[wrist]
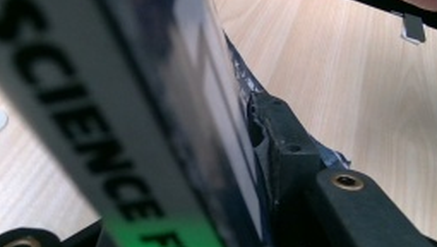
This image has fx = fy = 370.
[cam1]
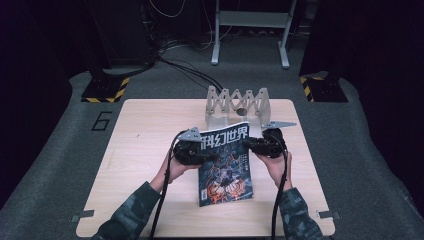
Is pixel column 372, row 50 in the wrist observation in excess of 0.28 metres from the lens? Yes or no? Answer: yes
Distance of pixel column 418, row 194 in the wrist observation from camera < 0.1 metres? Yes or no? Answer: no
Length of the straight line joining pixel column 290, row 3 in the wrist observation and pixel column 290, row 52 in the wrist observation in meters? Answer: 0.082
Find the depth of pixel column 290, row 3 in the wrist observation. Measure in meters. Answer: 0.417
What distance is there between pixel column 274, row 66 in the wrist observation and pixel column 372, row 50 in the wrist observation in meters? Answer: 0.118
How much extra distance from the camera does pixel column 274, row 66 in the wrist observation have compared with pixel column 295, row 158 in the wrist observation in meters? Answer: 0.268
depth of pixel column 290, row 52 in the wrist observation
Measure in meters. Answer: 0.366
